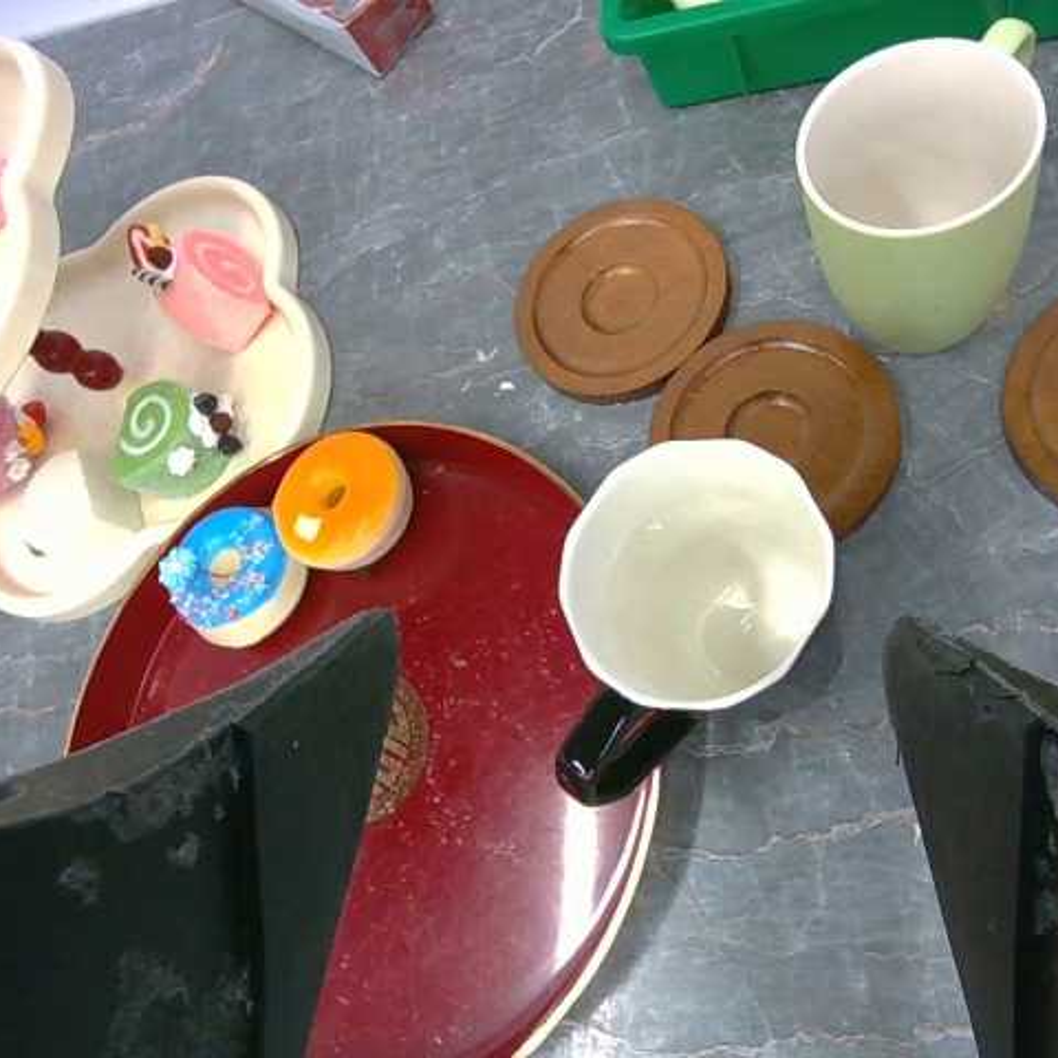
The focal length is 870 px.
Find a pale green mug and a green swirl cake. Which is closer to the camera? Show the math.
Pale green mug: at (920, 148), depth: about 33.5 cm
Green swirl cake: at (175, 446), depth: about 44.3 cm
Comparison: 33.5 < 44.3
Closer to the camera: pale green mug
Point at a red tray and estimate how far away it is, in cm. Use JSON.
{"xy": [492, 887], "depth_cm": 35.4}
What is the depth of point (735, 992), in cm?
31.9
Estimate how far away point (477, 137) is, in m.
0.499
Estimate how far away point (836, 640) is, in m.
0.348
